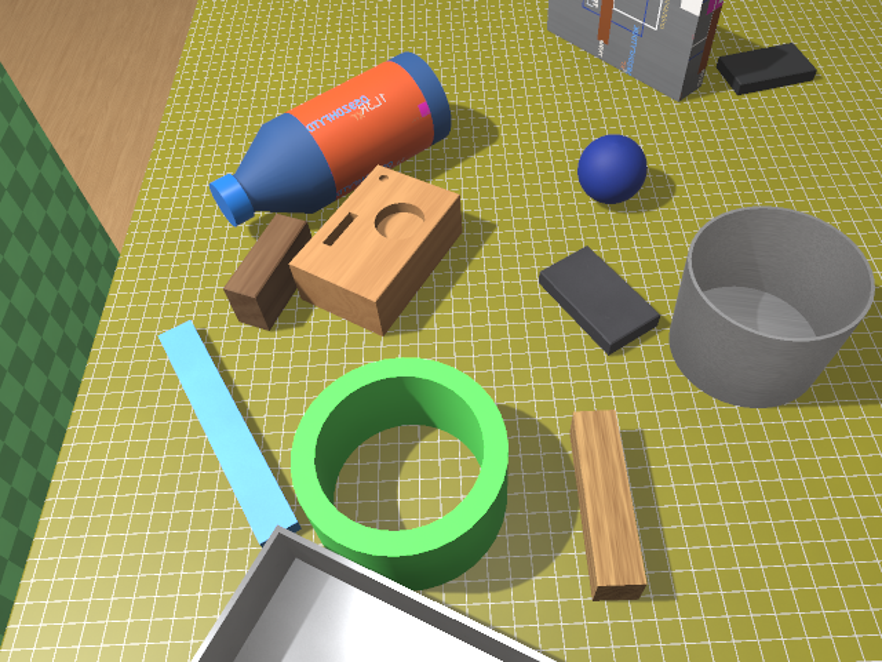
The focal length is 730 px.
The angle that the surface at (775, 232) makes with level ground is 88°.
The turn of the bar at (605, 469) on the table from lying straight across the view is 89°.
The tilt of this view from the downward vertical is 36°.
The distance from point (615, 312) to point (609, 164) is 9.5 cm.
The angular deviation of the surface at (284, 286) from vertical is 0°.
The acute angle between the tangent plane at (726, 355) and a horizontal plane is 87°.
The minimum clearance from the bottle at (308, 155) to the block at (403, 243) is 0.5 cm.
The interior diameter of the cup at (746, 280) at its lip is 8.1 cm.
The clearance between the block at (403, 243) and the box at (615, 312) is 6.1 cm.
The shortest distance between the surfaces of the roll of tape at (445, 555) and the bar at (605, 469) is 3.4 cm.
